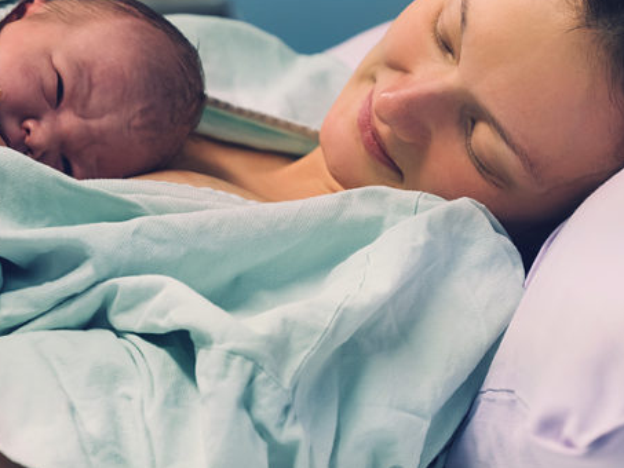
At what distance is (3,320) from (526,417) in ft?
1.16

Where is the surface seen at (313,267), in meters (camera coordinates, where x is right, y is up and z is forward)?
(0.00, -0.02, 0.80)

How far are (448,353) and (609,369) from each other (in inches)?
5.0

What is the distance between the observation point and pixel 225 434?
632 mm

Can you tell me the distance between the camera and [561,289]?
71cm

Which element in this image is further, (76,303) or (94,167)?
(94,167)

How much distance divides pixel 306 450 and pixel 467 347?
0.14 m

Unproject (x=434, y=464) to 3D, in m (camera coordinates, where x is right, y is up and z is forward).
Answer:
(0.08, -0.16, 0.78)

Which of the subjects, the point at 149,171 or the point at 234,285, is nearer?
the point at 234,285

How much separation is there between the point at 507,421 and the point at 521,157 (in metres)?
0.22

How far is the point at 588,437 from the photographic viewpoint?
2.06 feet

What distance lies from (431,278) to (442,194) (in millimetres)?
137

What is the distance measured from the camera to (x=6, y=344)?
69cm

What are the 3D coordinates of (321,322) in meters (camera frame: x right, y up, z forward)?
(0.01, -0.06, 0.69)

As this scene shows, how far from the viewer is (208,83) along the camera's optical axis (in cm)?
113

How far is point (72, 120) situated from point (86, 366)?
10.4 inches

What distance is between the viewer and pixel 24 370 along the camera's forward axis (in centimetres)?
66

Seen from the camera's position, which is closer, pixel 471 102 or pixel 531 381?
pixel 531 381

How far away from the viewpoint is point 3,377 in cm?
65

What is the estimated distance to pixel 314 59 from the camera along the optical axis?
1.26 meters

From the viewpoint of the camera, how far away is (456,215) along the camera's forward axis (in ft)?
2.58
